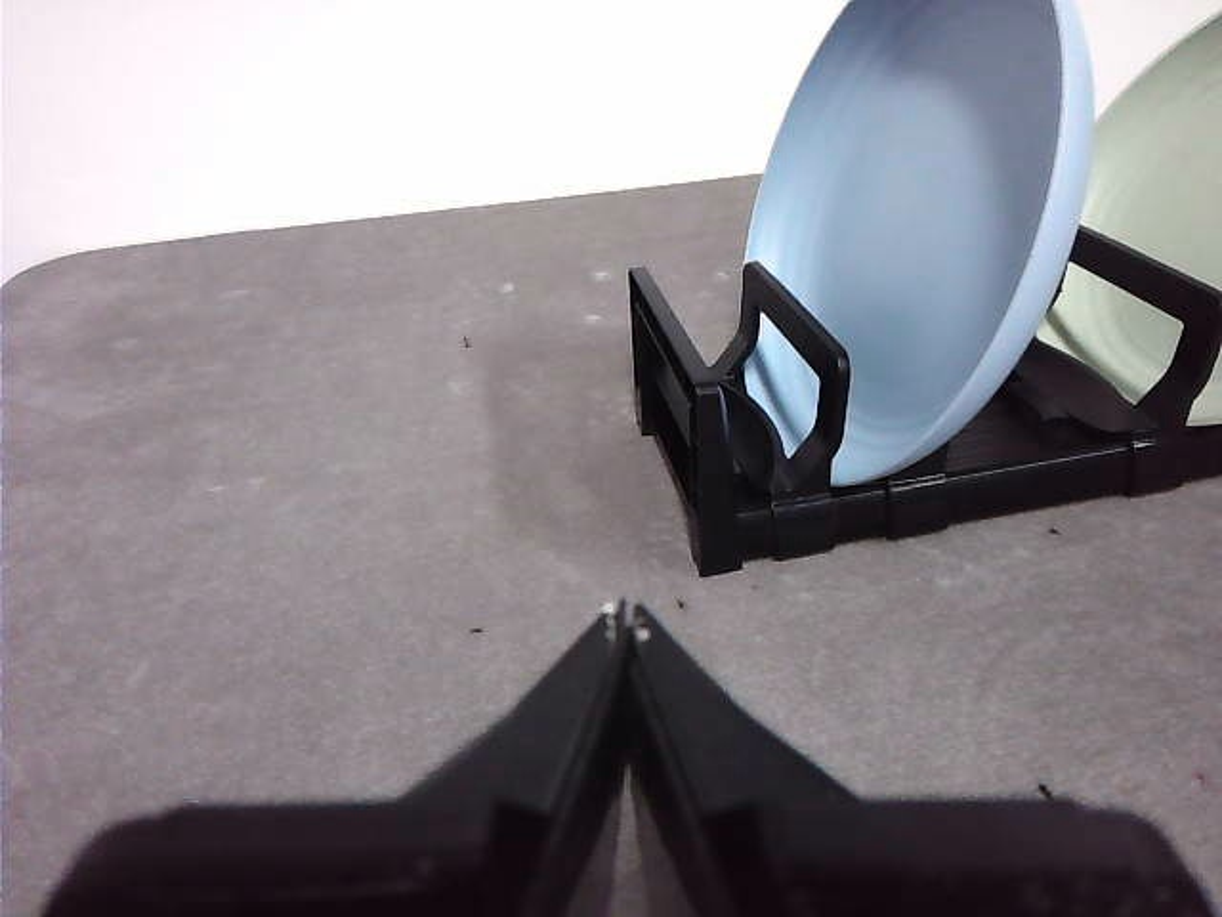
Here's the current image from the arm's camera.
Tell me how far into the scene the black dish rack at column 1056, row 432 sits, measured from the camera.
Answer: 37.0 cm.
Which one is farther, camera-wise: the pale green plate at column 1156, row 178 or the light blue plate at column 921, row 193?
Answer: The pale green plate.
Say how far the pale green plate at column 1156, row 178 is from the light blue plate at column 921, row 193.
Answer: 15.6 cm.
